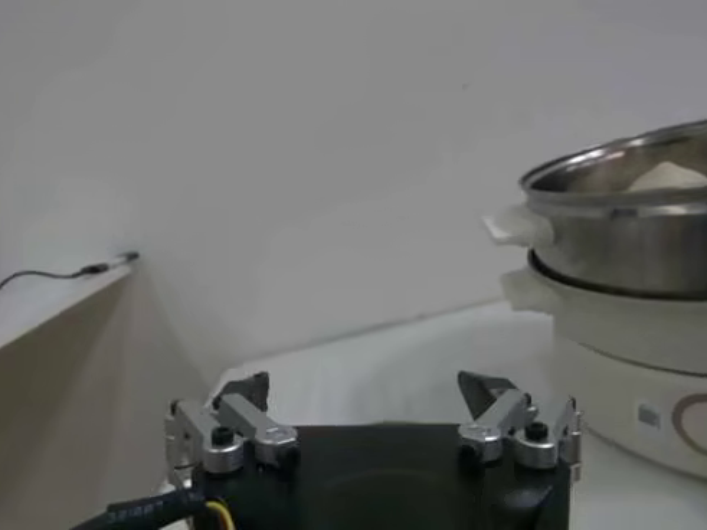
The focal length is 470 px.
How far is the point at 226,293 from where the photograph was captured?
733 mm

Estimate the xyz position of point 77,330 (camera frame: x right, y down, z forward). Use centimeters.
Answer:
(-44.5, 10.5, 74.3)

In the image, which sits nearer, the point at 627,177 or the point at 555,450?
the point at 555,450

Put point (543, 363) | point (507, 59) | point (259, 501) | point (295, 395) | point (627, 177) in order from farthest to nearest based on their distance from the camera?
point (507, 59) > point (295, 395) > point (543, 363) > point (627, 177) > point (259, 501)

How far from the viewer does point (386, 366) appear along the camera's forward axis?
63.0 cm

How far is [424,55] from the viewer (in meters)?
0.654

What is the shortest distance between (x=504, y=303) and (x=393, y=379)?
0.239m

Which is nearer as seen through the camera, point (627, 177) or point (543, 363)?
point (627, 177)

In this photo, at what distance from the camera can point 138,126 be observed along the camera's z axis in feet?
2.196

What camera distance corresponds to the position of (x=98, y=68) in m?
0.649

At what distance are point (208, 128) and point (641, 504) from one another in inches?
25.41

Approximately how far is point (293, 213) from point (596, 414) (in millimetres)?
472

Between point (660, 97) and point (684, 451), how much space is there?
0.539 m

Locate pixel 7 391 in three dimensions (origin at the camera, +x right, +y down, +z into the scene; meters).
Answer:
(-0.581, 0.211, 0.768)

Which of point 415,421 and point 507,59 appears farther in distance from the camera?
point 507,59

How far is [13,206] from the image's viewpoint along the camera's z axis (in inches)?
27.31

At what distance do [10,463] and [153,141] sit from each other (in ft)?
2.045

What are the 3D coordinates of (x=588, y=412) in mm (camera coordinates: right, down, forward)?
(198, 125, 402)

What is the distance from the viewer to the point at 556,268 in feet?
1.241

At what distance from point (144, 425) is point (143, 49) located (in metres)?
0.591

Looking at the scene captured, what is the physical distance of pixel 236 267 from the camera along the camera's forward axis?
0.723 metres

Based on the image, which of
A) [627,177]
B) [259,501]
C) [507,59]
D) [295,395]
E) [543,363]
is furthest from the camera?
[507,59]

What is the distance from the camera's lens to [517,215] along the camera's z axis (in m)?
0.400
